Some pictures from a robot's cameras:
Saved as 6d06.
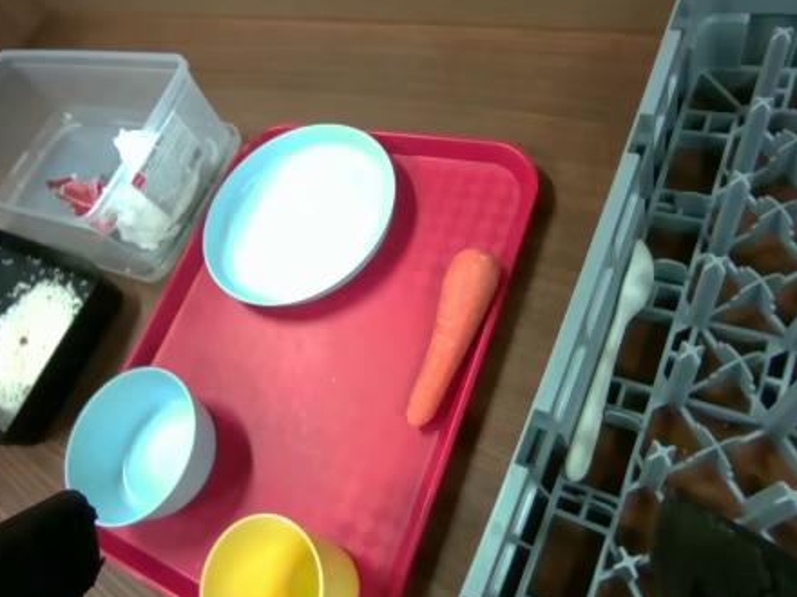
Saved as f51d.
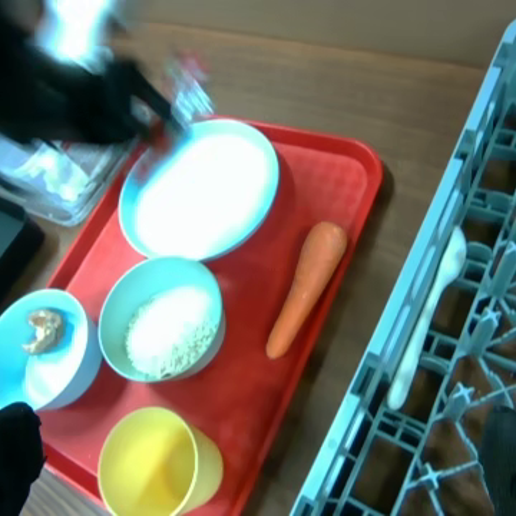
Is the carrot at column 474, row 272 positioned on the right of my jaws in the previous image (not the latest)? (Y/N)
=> Y
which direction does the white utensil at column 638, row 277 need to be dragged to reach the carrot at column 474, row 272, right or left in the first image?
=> left
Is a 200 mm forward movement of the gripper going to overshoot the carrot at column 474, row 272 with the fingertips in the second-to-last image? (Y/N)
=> N
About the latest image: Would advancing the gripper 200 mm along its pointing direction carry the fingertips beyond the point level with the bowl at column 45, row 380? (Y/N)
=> N
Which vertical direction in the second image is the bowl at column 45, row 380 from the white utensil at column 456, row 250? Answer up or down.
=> down
